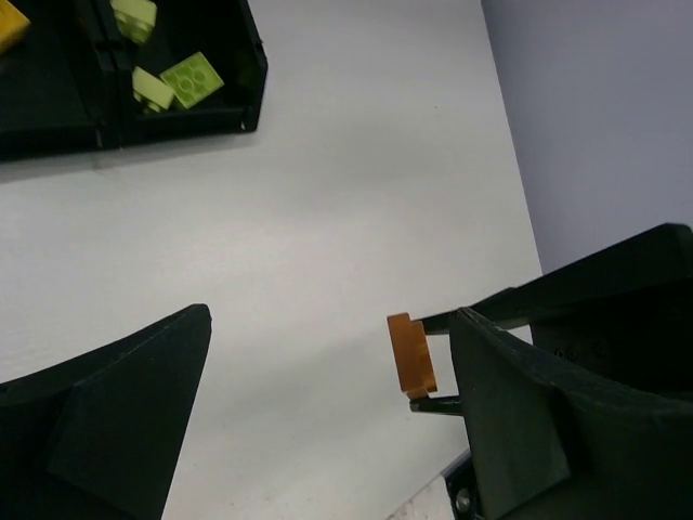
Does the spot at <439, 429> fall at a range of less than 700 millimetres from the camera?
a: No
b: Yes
b: Yes
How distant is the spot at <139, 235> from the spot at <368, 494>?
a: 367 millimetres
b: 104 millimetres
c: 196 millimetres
a: 367 millimetres
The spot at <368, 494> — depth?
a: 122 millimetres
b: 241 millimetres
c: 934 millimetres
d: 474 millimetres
d: 474 millimetres
